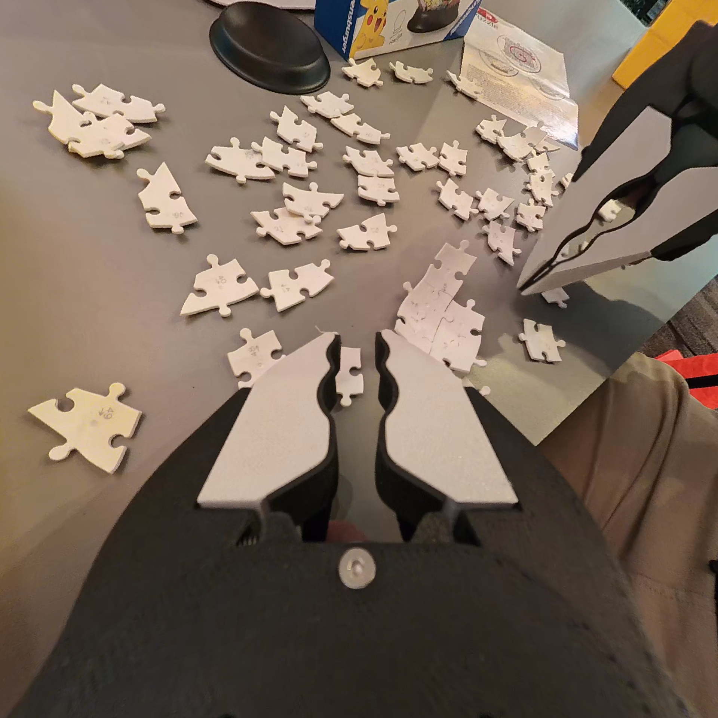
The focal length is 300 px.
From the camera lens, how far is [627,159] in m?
0.160

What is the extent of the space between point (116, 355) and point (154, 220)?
0.076 metres

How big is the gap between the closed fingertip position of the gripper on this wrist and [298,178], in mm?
136

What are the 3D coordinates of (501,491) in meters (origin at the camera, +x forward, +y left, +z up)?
(0.064, -0.030, -0.028)

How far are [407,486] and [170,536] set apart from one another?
48 millimetres

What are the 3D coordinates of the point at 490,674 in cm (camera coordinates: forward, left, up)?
(3.9, -1.7, -4.1)

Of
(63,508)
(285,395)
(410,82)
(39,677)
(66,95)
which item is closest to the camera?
(39,677)

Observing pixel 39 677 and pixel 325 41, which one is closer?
pixel 39 677

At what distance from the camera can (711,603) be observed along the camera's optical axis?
0.194 m

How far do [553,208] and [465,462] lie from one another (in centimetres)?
30.8

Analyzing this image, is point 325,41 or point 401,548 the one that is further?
point 325,41

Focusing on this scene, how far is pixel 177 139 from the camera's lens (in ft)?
0.615

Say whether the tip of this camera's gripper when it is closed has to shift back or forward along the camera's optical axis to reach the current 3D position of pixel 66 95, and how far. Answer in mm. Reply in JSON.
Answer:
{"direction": "forward", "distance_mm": 33}

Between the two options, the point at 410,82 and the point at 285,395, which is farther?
the point at 410,82

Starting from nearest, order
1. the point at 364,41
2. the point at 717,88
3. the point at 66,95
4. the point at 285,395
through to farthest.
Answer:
the point at 285,395, the point at 717,88, the point at 66,95, the point at 364,41

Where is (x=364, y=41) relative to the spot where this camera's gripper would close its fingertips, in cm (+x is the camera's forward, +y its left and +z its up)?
(11.7, -0.4, 26.4)

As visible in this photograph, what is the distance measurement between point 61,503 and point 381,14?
1.286 feet

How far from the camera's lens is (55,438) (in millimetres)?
122

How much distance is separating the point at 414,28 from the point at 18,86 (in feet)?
1.038

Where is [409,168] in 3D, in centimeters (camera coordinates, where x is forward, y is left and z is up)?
(24.2, -4.1, 15.3)

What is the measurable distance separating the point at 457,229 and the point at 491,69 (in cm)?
25.0

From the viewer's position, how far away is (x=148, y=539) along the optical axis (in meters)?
0.056

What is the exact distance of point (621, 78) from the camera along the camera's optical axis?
428 millimetres

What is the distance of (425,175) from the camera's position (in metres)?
0.245

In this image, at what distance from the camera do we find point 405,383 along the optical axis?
0.095m

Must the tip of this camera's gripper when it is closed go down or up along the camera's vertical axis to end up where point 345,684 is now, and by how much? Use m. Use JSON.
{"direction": "down", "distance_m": 0.051}

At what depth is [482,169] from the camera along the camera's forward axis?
0.270 meters
